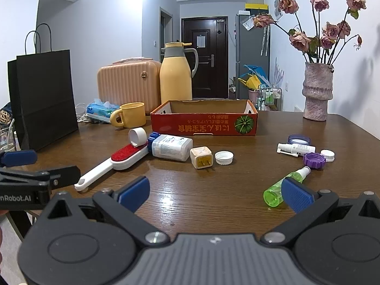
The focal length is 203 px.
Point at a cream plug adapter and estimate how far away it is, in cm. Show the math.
Position in the image: (201, 157)
Opposite edges: (191, 160), (213, 155)
Apparent size = sqrt((213 - 191)^2 + (160 - 155)^2) = 23 px
Physical size: about 4.8 cm
Distance from the camera = focal length * physical size / apparent size = 203 * 4.8 / 23 = 42.4 cm
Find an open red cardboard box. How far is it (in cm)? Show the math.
Position in the image: (204, 121)
Opposite edges: (151, 118), (258, 117)
Apparent size = sqrt((258 - 151)^2 + (118 - 117)^2) = 107 px
Physical size: about 32.9 cm
Distance from the camera = focal length * physical size / apparent size = 203 * 32.9 / 107 = 62.4 cm
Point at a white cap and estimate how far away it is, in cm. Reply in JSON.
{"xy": [223, 157], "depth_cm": 45.2}
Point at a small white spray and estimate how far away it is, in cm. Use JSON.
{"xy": [296, 149], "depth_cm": 47.3}
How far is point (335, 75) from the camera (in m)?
0.95
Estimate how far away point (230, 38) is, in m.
4.65
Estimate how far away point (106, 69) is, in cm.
79.2
